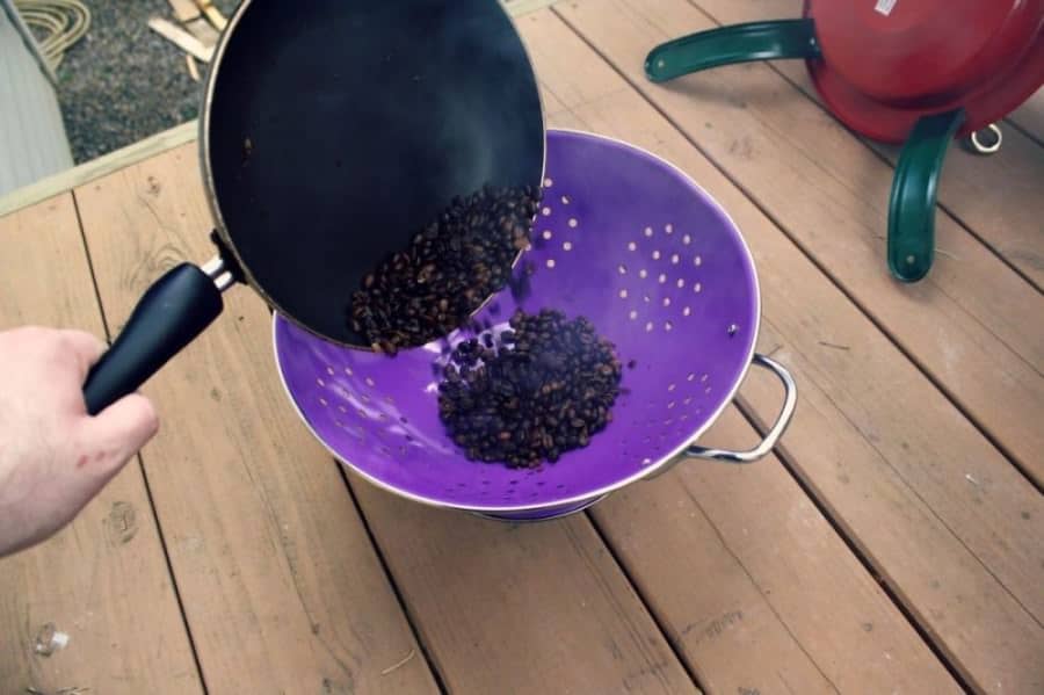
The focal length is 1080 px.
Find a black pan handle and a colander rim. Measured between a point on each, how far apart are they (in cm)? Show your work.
Black pan handle: pixel (156, 332), depth ≈ 52.1 cm
Colander rim: pixel (620, 483), depth ≈ 56.6 cm
Offset in the image plane ≈ 24.1 cm
Depth offset = 56.6 − 52.1 = 4.5 cm
Straight-line distance = √(offset in the image plane² + depth offset²) = √(24.1² + 4.5²) = 24.5 cm
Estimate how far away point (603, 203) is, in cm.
74.6
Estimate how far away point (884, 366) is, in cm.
78.0
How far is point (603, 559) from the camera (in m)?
0.69
